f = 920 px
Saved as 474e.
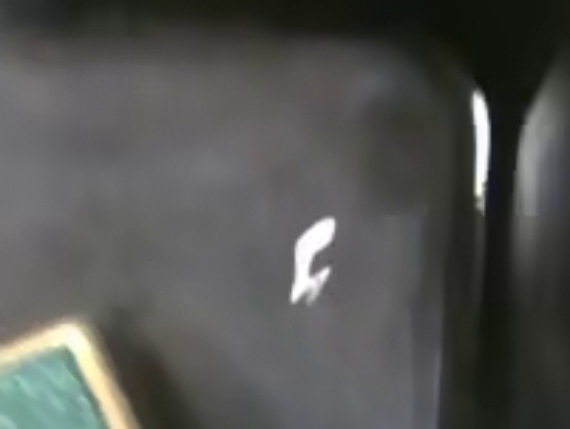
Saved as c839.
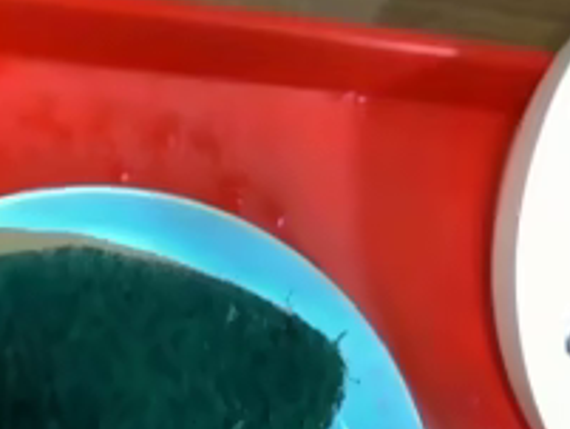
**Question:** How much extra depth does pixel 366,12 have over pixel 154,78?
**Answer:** 3.8 centimeters

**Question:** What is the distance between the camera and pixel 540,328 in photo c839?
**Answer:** 28.4 centimeters

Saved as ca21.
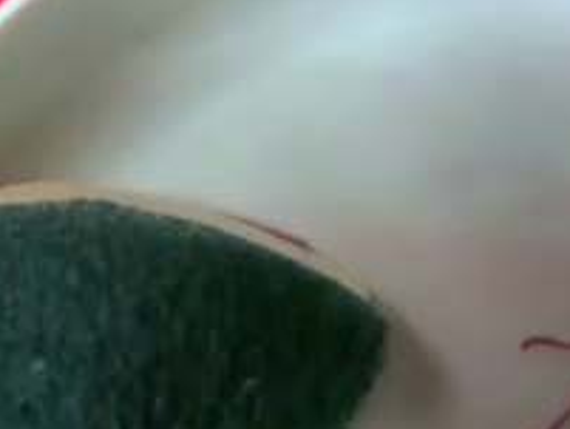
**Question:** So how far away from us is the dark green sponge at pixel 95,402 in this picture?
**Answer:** 7.2 centimeters

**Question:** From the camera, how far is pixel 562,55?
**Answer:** 9.9 centimeters

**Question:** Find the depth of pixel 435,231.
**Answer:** 9.9 centimeters

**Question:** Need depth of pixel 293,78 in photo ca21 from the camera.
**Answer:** 9.4 centimeters

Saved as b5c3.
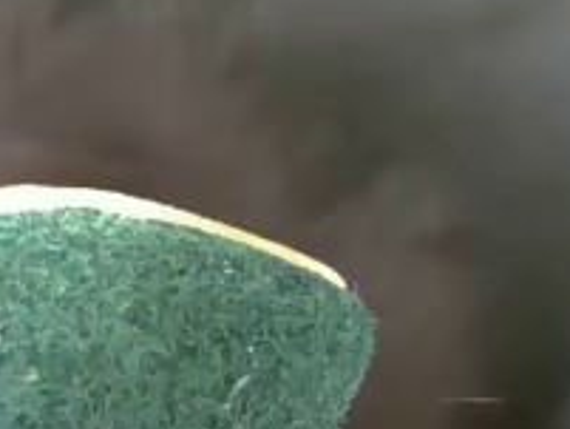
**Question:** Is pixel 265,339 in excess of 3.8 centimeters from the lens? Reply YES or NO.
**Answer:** YES

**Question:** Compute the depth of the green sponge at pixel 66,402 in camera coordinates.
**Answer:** 7.6 centimeters

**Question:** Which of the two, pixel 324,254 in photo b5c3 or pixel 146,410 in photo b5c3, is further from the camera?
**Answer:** Pixel 324,254 in photo b5c3

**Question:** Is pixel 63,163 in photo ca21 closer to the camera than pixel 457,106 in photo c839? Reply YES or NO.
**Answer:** YES

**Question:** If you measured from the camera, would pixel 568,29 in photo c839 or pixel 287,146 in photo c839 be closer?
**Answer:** Pixel 287,146 in photo c839

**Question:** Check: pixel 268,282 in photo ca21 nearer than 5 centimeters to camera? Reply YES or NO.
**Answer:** NO

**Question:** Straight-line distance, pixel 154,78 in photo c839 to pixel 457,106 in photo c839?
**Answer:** 9.4 centimeters

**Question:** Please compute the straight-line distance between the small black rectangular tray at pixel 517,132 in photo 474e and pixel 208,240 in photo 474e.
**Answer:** 4.8 centimeters

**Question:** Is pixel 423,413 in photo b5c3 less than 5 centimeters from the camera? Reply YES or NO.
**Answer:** NO

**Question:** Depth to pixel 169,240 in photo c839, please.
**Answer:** 22.1 centimeters

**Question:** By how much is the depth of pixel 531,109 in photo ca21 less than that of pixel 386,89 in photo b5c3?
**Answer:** 2.1 centimeters

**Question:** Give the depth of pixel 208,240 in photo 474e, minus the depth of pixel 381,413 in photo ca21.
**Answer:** 4.9 centimeters

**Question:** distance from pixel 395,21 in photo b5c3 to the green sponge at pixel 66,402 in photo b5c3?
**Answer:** 6.6 centimeters

